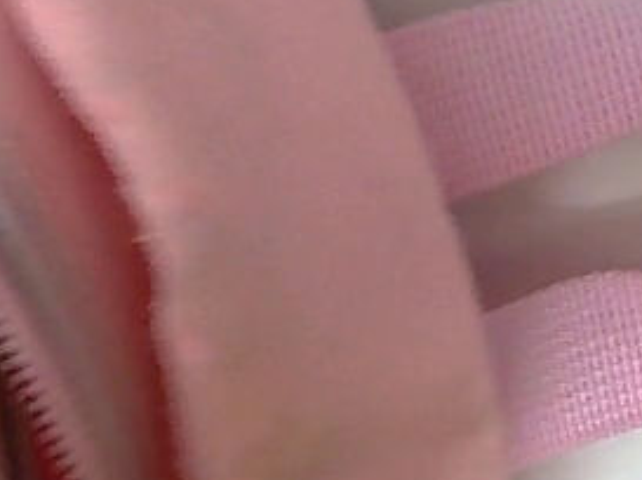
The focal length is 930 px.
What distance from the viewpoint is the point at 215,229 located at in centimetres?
9.6

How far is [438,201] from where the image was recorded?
0.371 feet

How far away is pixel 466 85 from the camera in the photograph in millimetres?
126

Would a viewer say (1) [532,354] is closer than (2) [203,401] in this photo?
No

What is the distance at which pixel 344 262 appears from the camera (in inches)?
4.14

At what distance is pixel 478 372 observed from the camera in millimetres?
115

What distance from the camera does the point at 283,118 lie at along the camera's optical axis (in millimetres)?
103

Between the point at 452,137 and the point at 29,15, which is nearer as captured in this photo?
the point at 29,15

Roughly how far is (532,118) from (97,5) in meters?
0.060

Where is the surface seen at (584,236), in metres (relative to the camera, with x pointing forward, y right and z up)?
(0.141, 0.040, 0.000)

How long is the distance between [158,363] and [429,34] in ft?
0.194

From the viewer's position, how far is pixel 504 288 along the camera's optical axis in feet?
0.482

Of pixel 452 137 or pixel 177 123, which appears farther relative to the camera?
pixel 452 137

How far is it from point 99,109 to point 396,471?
0.174 feet

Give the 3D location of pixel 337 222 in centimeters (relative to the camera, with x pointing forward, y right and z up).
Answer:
(10.5, 0.2, 0.2)

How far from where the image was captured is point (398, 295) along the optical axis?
0.357 feet

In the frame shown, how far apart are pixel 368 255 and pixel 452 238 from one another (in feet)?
0.042

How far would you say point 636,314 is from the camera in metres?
0.123

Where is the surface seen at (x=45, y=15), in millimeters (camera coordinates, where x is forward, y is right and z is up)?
(91, -27, 22)
